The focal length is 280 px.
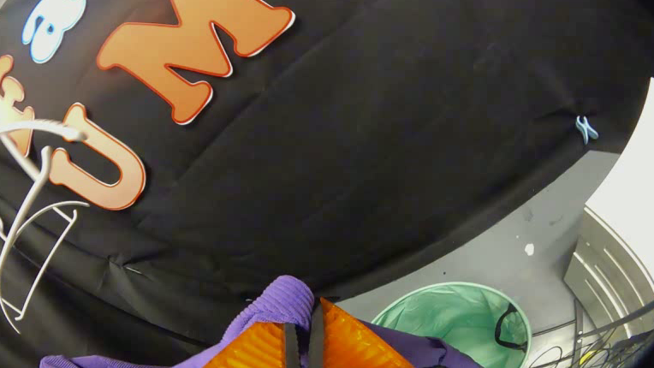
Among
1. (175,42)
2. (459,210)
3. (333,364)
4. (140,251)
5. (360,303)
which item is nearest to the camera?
(333,364)

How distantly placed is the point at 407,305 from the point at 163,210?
2.342 ft

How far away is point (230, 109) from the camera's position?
53.1 centimetres

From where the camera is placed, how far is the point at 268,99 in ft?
1.78

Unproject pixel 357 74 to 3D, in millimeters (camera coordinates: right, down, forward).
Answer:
(71, -271, 553)

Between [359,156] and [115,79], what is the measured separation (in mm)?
621

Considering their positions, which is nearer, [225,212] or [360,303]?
[225,212]

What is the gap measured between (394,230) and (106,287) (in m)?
1.06

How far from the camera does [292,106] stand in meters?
0.56

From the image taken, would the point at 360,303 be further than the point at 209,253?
Yes

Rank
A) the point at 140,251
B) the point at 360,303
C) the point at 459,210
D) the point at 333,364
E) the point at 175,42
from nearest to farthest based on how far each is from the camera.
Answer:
the point at 333,364
the point at 175,42
the point at 140,251
the point at 459,210
the point at 360,303

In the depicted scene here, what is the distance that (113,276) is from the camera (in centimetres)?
67.0

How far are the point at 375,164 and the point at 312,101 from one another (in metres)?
0.26

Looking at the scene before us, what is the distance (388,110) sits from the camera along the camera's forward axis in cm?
61.7

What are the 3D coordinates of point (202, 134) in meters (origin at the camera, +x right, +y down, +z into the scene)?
(-0.270, -0.124, 0.547)

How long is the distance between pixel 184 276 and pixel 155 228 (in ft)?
0.81

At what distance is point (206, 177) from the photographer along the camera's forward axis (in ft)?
2.03

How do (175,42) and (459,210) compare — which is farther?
(459,210)

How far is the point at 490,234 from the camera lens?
98.2cm

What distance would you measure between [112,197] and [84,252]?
290 mm

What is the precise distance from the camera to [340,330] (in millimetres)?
106

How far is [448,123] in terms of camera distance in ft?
2.18

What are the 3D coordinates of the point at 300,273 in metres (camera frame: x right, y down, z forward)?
(-0.098, 0.392, 1.003)
